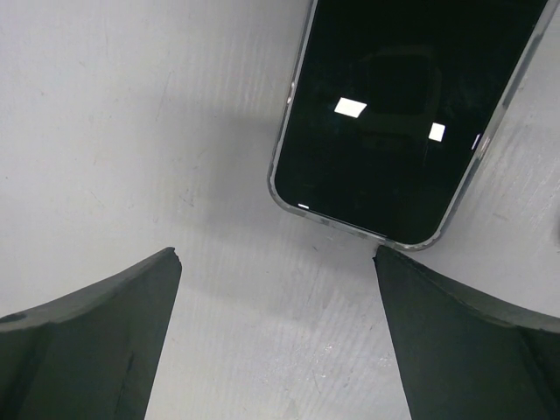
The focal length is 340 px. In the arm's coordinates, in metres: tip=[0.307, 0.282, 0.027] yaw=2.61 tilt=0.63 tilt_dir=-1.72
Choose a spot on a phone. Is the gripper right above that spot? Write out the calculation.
Phone: at (405, 85)
Going straight down, the gripper lands at: (286, 241)
Error right in the image ≈ 0.047 m
Error up in the image ≈ 0.068 m
Image right, in the arm's axes = (cos(yaw), sin(yaw)) = (cos(2.61), sin(2.61)) = (-0.862, 0.507)
Image up, in the arm's axes = (-sin(yaw), cos(yaw)) = (-0.507, -0.862)
Move = error right × image right + error up × image up = 0.047 × (-0.862, 0.507) + 0.068 × (-0.507, -0.862) = (-0.075, -0.035) m
Target = tip + move = (0.307, 0.282) + (-0.075, -0.035) = (0.232, 0.247) m
Distance to move = √((-0.075)² + (-0.035)²) = 0.083 m
Lined up (within 0.02 m)? 0.083 ≥ 0.02, so no
